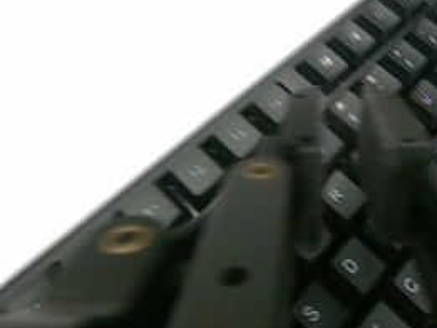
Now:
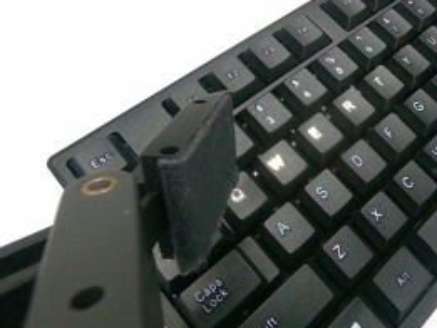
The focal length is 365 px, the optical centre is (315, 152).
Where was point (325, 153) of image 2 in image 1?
[313, 260]
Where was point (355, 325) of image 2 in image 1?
out of view
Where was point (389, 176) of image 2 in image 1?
[387, 279]
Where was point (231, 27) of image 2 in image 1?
[195, 96]
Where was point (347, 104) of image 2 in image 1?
[333, 193]
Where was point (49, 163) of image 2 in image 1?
out of view
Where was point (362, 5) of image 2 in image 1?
[342, 64]
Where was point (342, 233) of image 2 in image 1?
out of view
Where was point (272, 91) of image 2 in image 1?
hidden
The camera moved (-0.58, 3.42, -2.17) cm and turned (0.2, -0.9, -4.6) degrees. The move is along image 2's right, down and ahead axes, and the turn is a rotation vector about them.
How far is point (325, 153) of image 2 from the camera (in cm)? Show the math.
Match in image 1: (313, 260)
Lens distortion: small
With the camera's turn undone = (313, 260) rotated by (-0.2, 0.9, 4.6) degrees = (310, 261)
Parallax in y = 261 − 153 = 108 px
Pixels from centre = 261 − 152 = 109 px
Depth = (focal length × move down − pixels from centre × move ahead) ÷ parallax = (365 × 3.42 − 109 × (-2.17)) ÷ 108 = (1248.3 − (-236.53)) ÷ 108 = 1484.83 ÷ 108 = 13.7 cm
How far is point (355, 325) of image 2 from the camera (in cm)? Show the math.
Match in image 1: out of view, so can't triangulate
Depth by eye ≈ 11.5 cm
